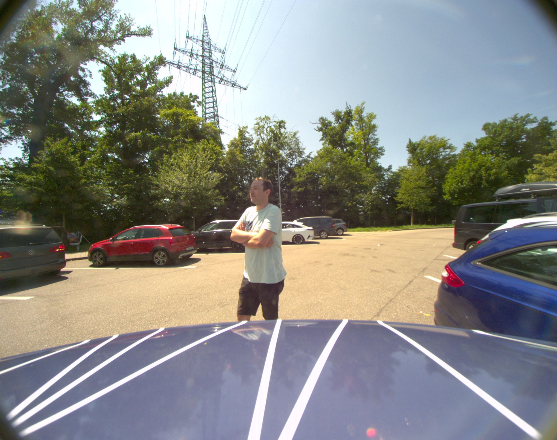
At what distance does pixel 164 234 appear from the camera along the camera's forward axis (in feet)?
23.1

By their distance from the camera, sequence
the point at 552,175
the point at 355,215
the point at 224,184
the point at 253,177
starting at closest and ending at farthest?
the point at 552,175
the point at 224,184
the point at 253,177
the point at 355,215

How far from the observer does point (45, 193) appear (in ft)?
36.6

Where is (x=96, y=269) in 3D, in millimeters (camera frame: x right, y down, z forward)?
(-6567, 1706, 7016)

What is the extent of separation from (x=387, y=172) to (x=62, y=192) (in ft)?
146

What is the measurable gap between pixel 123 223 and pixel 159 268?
17597 millimetres

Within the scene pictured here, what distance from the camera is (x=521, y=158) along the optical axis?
44027mm

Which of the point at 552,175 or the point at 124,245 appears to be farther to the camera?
the point at 552,175

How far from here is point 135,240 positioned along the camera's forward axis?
702 cm

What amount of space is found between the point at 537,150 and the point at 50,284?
7683 centimetres

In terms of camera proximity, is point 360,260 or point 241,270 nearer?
point 241,270

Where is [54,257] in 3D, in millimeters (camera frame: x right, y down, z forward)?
(-6540, 1031, 5694)

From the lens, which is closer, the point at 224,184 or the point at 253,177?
the point at 224,184

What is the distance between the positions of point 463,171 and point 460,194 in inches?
113

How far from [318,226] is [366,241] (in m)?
3.45

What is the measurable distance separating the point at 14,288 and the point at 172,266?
12.6 feet

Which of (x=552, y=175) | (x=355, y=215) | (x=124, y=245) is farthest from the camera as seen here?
(x=355, y=215)

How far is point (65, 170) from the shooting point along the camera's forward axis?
11.9 meters

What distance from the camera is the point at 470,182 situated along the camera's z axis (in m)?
24.0

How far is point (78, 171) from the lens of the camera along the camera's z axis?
12924 mm

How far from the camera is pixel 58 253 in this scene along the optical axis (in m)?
5.80

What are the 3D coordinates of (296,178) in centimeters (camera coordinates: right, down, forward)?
(237, -601, 2708)

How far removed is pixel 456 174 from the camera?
26.2 m
